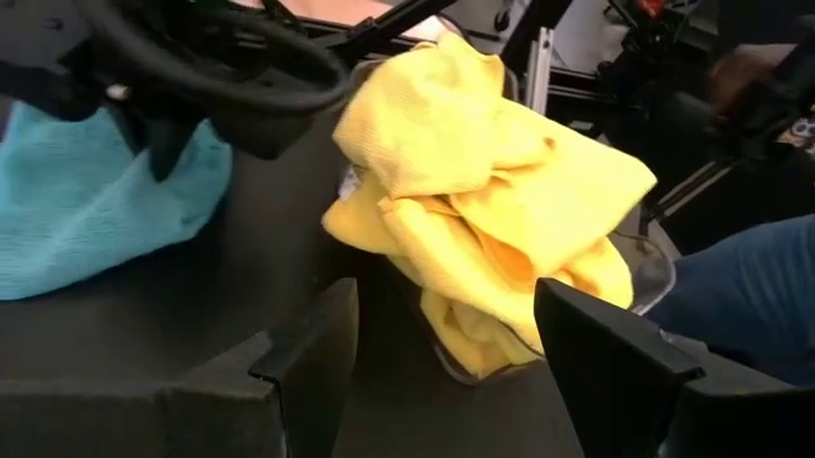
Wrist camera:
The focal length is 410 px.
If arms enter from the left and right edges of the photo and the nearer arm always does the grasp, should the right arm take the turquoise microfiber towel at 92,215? no
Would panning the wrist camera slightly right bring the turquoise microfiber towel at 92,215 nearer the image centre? no
